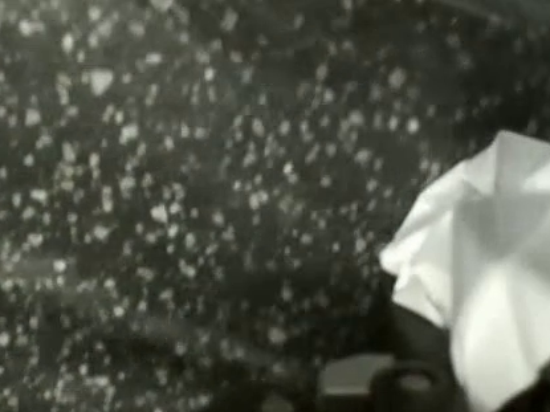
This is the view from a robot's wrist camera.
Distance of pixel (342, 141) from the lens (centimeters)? 17.1
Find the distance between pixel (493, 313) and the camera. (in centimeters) 13.9
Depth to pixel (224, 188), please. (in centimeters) 17.6
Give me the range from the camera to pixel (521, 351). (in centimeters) 13.7
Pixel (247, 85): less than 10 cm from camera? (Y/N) N
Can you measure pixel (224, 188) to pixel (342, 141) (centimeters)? 2.3
